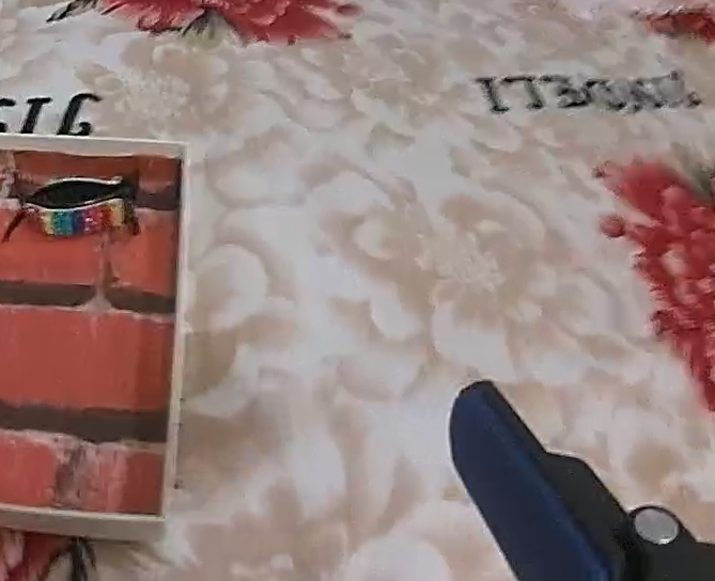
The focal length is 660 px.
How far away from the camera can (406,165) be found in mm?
452

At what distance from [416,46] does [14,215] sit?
37.8cm

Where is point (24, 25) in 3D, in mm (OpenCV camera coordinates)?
(-288, -234, 492)

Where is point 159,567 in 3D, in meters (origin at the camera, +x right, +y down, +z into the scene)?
(-0.079, 0.125, 0.264)

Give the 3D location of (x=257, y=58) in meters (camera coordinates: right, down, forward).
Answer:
(-0.077, -0.187, 0.503)

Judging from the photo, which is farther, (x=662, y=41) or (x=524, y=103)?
(x=662, y=41)

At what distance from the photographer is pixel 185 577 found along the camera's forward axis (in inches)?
10.38

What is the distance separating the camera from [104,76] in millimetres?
460

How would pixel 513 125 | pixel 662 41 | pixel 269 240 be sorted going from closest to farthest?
1. pixel 269 240
2. pixel 513 125
3. pixel 662 41

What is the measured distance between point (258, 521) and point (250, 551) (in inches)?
0.58

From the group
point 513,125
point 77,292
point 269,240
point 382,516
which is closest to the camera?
point 382,516

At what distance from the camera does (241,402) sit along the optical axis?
32.0 cm

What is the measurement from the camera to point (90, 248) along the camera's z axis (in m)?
0.36

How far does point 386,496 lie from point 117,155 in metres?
0.26

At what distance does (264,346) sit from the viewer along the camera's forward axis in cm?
34.2

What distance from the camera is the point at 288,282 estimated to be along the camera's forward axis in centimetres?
36.8

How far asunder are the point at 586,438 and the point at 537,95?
323 mm

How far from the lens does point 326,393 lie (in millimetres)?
331

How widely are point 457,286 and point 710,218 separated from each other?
0.868 ft

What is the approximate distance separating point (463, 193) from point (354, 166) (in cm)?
7.7

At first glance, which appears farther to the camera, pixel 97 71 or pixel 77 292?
pixel 97 71

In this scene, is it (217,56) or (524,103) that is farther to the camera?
(524,103)

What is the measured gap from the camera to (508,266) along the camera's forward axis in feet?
1.35
